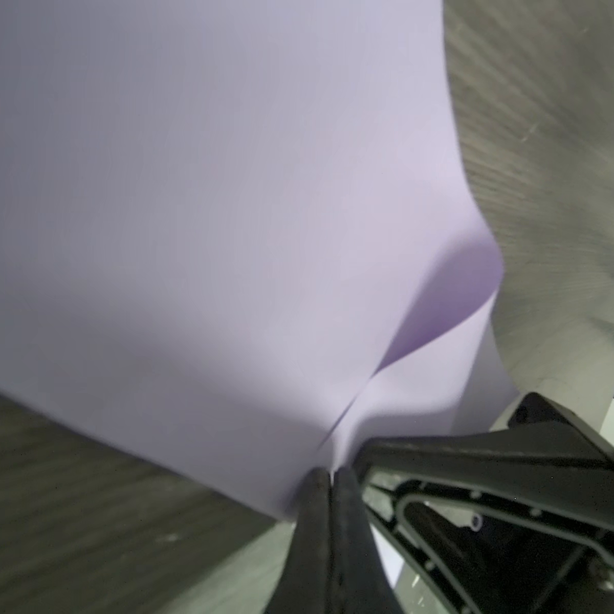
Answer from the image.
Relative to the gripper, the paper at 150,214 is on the left.
